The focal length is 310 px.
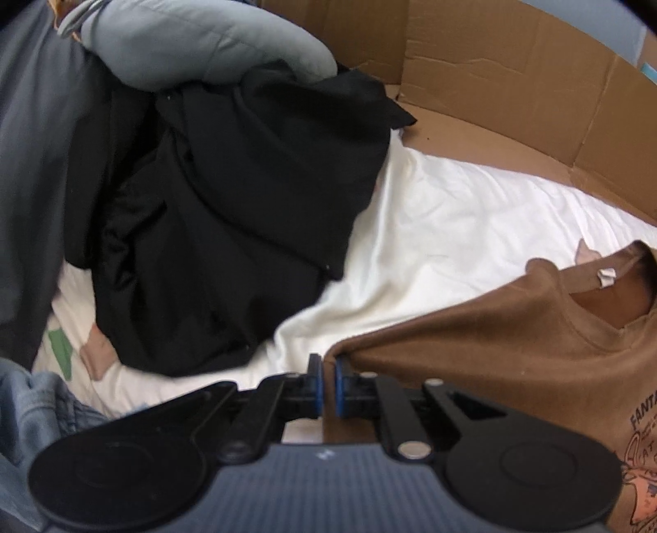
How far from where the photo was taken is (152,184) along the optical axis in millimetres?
179

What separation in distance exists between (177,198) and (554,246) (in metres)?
0.33

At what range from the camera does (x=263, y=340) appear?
17.8 cm

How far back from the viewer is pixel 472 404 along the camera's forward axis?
79 mm

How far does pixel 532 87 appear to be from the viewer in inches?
10.88

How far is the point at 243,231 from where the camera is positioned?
17.6 centimetres

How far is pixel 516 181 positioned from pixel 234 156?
0.30 m

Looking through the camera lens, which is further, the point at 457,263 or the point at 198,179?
the point at 457,263

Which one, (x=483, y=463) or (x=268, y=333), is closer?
(x=483, y=463)

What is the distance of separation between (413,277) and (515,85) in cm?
35.0

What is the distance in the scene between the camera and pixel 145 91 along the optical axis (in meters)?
0.18

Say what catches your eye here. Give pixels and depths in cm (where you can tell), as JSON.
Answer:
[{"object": "cardboard wall", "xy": [492, 61], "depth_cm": 27.7}, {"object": "brown shirt", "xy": [513, 349]}, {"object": "white sheet", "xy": [451, 213], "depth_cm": 25.0}, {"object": "small white tag", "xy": [606, 278]}]

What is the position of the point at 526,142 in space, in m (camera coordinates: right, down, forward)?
(0.310, -0.225, 0.351)

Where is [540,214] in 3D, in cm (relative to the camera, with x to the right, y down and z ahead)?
(22.8, -7.9, 25.5)

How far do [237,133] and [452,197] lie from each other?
7.72 inches

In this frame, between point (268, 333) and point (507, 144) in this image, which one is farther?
point (507, 144)

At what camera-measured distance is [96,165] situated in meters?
0.17

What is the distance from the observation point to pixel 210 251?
17.0cm
